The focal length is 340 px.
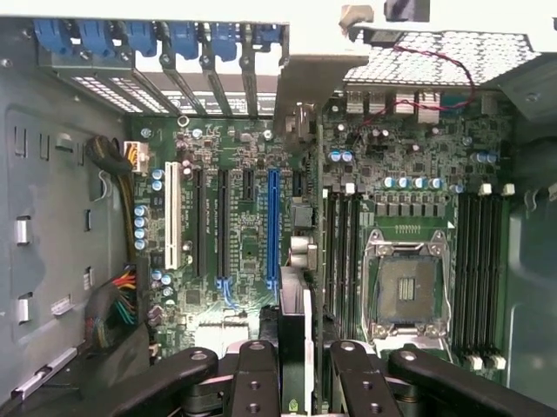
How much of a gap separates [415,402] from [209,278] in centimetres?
21.7

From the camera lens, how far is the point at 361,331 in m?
0.295

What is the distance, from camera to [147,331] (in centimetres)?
27.4

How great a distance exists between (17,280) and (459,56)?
263 millimetres

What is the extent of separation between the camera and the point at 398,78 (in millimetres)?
241

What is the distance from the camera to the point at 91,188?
0.231 meters

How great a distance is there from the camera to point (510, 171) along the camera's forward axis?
0.294 metres

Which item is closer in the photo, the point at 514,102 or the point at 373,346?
the point at 514,102

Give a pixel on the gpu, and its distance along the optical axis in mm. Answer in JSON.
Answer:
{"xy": [295, 329], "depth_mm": 117}

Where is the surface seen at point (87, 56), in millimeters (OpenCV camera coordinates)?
(-96, -79, 171)

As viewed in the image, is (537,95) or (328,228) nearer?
(537,95)

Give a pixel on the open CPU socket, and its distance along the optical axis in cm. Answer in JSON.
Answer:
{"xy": [404, 291], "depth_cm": 29.5}

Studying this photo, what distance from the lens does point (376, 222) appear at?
0.292m

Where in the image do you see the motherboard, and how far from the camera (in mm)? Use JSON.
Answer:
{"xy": [409, 175], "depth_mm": 291}

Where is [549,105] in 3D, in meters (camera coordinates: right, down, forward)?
(0.178, -0.070, 0.222)

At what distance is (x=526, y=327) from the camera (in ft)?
0.916

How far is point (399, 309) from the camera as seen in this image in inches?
11.60

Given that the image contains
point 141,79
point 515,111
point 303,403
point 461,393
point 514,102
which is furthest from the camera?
point 515,111

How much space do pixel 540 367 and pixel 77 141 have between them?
1.223 feet

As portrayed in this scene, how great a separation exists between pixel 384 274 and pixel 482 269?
0.085m
